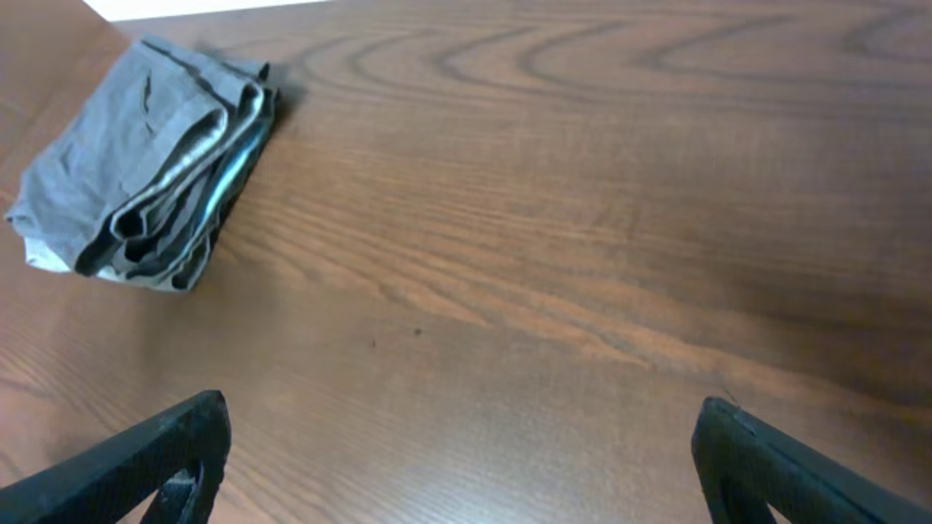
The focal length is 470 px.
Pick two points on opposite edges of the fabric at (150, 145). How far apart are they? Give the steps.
True span ~ 26.5 cm
Endpoints: (87, 274), (197, 52)
Span in the image = sqrt((197 - 87)**2 + (274 - 52)**2) = 248 px
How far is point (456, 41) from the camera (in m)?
0.468
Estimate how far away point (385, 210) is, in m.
0.414
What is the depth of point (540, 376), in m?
0.310
